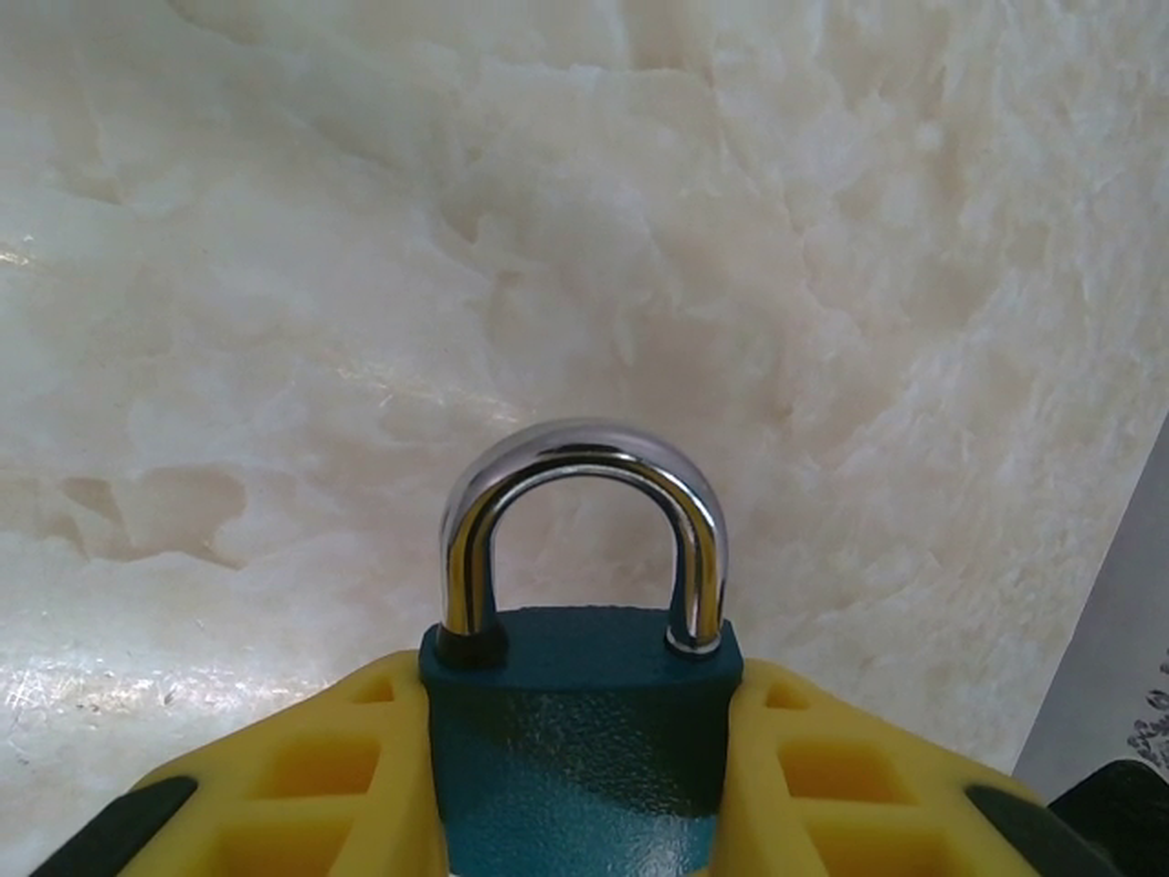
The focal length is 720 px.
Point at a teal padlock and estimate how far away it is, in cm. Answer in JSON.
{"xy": [578, 717], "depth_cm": 7.4}
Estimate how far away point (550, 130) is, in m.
0.208
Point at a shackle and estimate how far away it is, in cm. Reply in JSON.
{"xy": [561, 448], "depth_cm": 7.1}
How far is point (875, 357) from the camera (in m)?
0.313
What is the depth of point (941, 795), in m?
0.062
